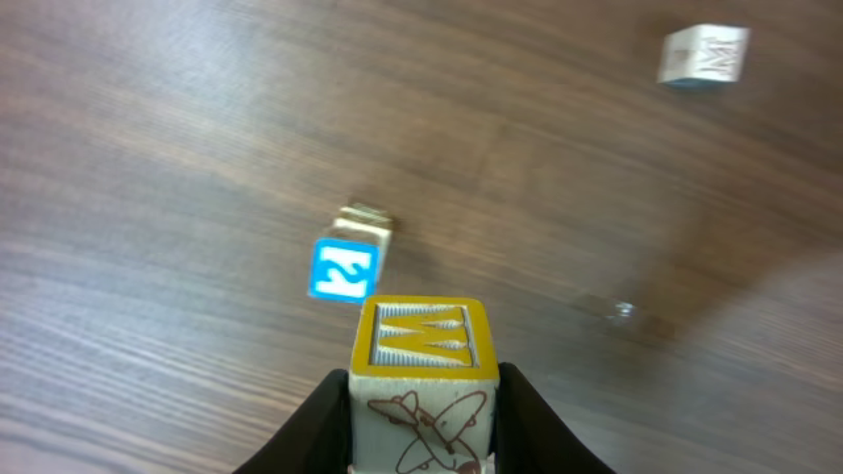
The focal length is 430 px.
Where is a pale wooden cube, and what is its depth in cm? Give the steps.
Pixel: (423, 377)
Endpoints: (349, 385), (497, 385)
Size in the image = 497 − 349 = 148 px
True size ≈ 2.9 cm
Distance from the camera = focal length × true size ÷ size in the image = 430 × 2.9 ÷ 148 = 8.4 cm
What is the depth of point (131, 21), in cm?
25.3
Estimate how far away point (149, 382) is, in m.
0.303
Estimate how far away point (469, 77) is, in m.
0.274
